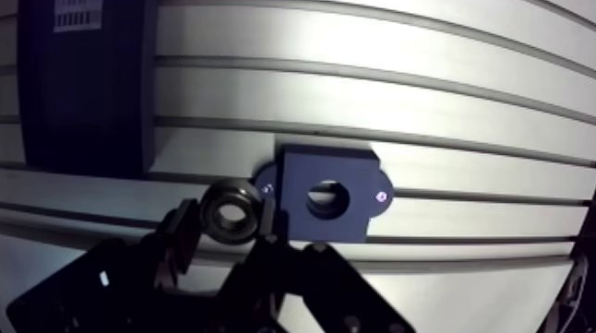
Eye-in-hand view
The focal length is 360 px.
What depth does the camera see the surface at (506, 256) at in metres? Roughly is fine.
Answer:
0.34
Give me the range from the camera to the surface at (543, 297). Give it in metres. Roughly is fine.
Answer:
0.36
Can you tell me whether the surface at (103, 89) or the surface at (65, 243) is closer to the camera?
Answer:
surface at (103, 89)
